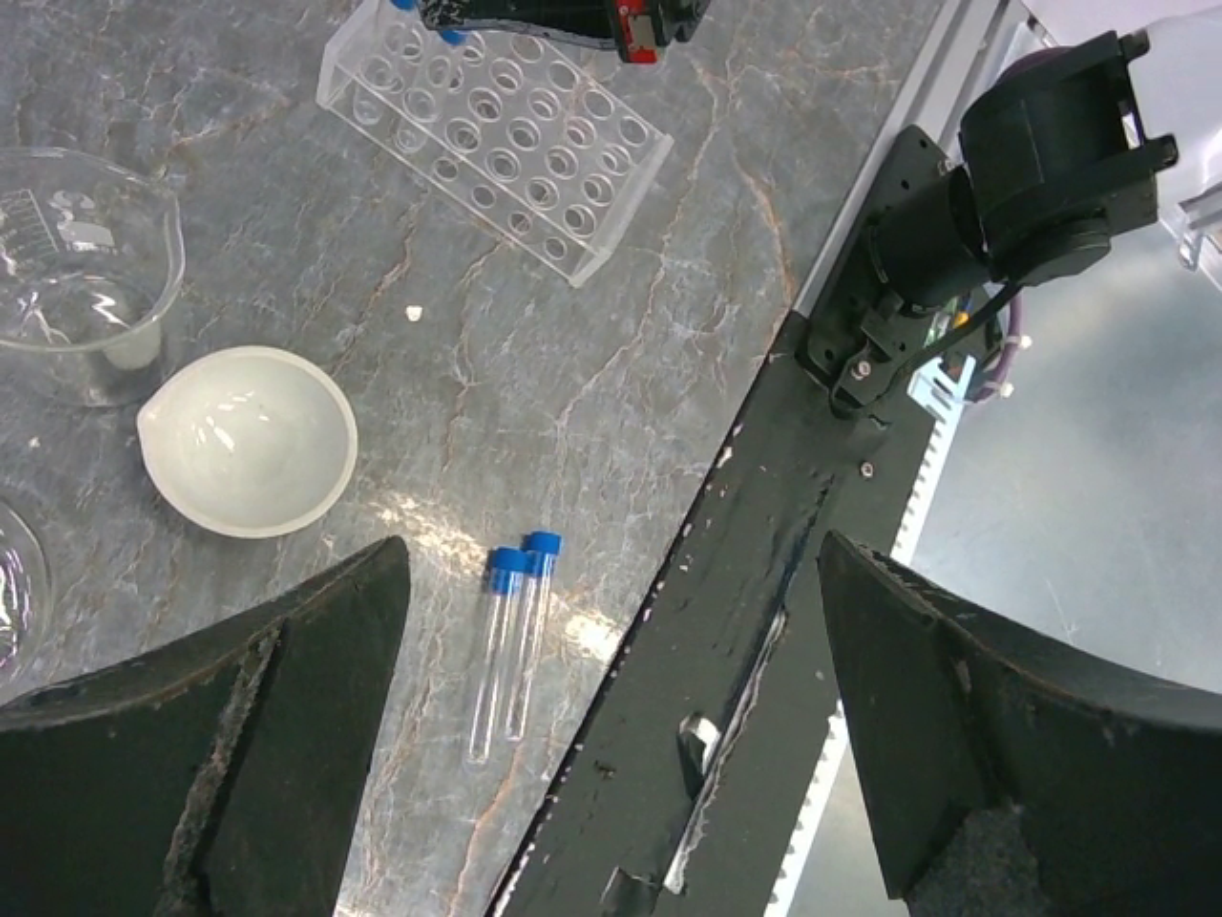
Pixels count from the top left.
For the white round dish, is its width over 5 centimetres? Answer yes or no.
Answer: yes
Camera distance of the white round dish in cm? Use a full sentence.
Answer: The range from the camera to the white round dish is 25.6 centimetres.
